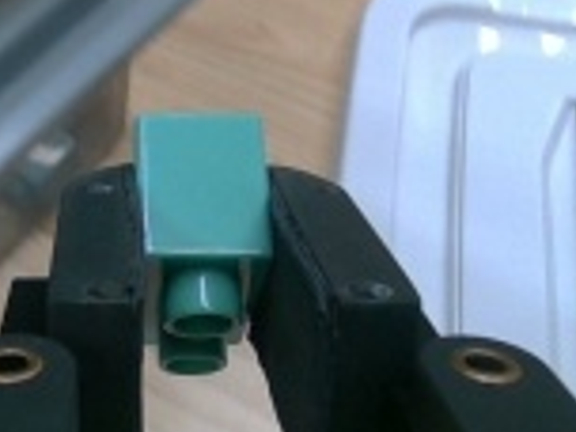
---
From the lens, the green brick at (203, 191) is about 89 millimetres away.
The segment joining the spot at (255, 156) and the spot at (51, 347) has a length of 33 millimetres.
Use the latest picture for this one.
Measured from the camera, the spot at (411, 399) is 74 millimetres away.
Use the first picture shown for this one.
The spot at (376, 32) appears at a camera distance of 293 millimetres.
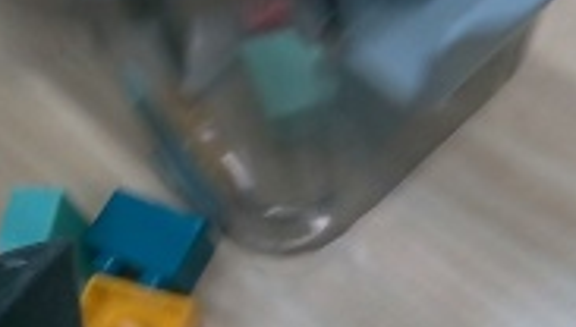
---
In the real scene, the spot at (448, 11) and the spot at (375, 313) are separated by 108 millimetres, point to point.
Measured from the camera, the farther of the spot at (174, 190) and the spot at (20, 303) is the spot at (174, 190).
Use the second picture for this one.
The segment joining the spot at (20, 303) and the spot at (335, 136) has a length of 87 millimetres.
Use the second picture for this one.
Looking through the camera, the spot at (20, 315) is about 77 millimetres away.
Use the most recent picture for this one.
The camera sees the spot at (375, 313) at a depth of 189 millimetres.
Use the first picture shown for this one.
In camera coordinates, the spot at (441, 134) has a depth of 279 millimetres.
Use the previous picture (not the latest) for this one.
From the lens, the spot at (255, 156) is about 92 millimetres away.
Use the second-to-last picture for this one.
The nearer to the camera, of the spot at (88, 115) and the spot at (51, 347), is the spot at (51, 347).
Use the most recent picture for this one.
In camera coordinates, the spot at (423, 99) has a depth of 102 millimetres.
